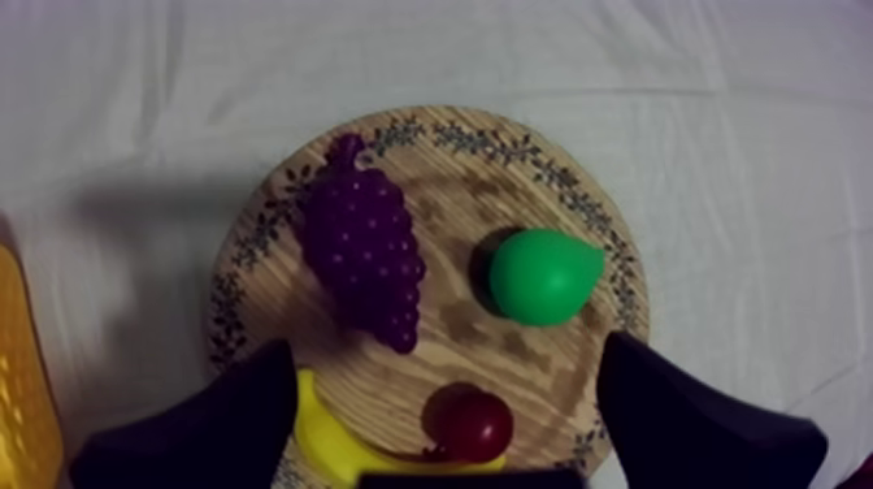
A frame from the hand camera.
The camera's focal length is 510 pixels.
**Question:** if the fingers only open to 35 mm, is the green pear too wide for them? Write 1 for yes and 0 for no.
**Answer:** 1

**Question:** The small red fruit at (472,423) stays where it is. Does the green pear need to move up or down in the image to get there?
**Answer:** down

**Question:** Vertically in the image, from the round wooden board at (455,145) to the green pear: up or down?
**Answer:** down

